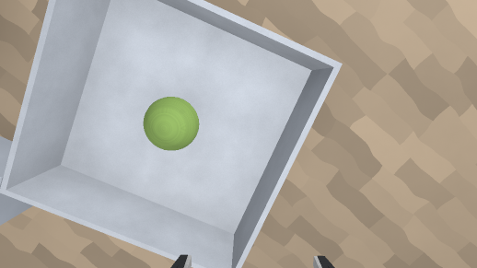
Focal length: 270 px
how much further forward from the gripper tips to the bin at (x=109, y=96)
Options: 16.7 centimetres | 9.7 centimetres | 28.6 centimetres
9.7 centimetres
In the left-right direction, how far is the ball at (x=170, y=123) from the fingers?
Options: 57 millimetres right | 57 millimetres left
57 millimetres left
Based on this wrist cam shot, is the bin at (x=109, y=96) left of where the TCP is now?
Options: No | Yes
Yes
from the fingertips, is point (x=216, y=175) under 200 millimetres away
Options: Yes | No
Yes
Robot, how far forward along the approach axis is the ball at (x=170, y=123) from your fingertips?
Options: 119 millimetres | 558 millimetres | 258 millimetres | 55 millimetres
55 millimetres
